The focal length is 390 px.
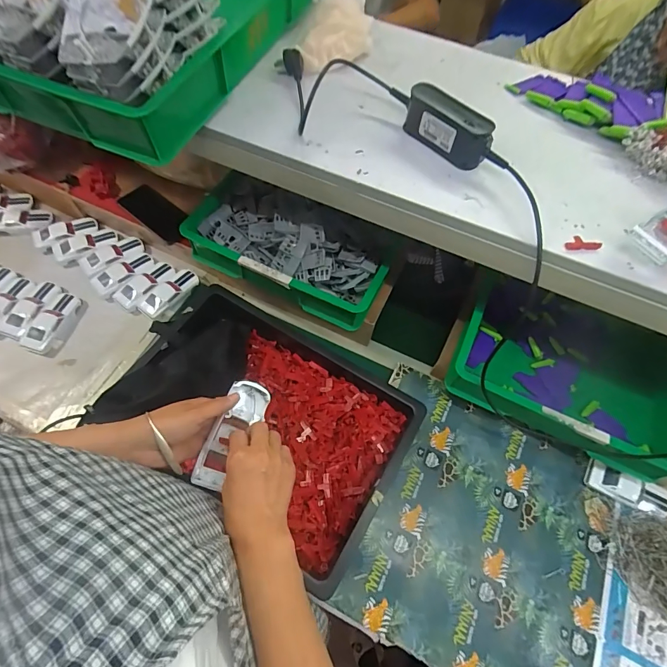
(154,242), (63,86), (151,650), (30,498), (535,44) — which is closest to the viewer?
(151,650)

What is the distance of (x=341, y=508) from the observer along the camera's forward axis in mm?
611

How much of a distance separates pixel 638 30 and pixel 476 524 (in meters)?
1.13

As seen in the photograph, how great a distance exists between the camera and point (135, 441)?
1.327 feet

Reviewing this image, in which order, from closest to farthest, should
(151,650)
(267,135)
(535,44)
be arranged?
1. (151,650)
2. (267,135)
3. (535,44)

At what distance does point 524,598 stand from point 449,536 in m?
0.13

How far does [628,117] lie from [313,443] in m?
0.67

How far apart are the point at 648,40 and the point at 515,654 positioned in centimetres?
125.9

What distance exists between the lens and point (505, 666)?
22.34 inches

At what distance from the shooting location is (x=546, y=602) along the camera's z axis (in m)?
0.61

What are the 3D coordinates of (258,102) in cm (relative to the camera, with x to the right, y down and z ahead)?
(-11.2, -34.3, 58.0)

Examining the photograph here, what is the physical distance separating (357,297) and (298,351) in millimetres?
151

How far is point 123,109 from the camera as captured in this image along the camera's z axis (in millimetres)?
433

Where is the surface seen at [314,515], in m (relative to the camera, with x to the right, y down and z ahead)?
(-0.030, 0.283, 0.610)

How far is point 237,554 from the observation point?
0.37 metres

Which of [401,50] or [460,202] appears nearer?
[460,202]

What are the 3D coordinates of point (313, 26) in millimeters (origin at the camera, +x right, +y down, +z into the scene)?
(-32, -486, 618)

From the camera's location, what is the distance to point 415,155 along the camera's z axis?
1.725 feet

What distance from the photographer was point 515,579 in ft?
2.03

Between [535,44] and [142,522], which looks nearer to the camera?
[142,522]

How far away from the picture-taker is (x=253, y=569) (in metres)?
0.36

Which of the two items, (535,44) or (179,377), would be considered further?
(535,44)

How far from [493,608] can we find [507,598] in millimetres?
26
